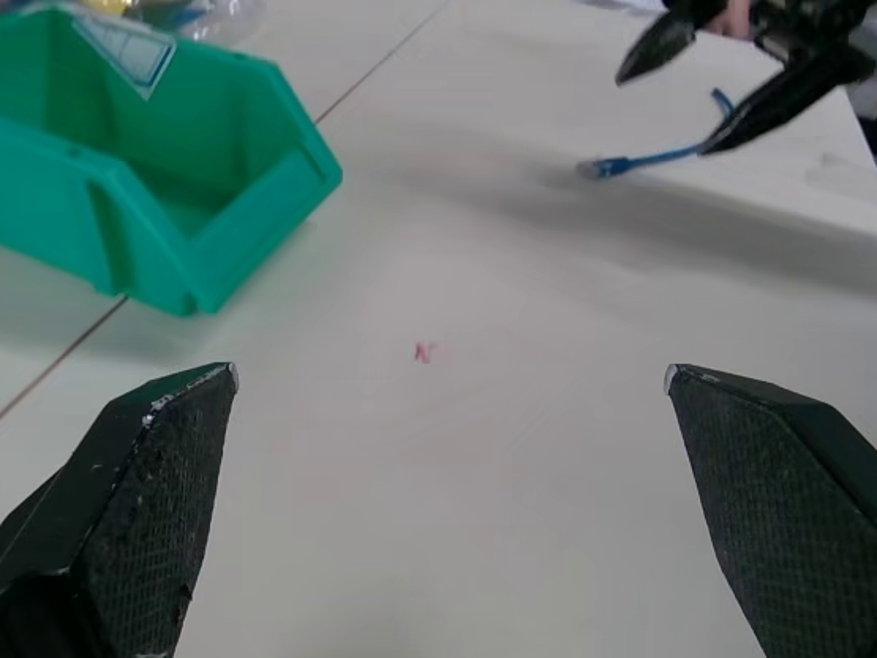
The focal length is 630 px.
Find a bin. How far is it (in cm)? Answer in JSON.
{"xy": [92, 196], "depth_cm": 23.5}
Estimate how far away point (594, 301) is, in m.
0.309
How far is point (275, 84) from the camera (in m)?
0.288
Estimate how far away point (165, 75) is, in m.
0.308
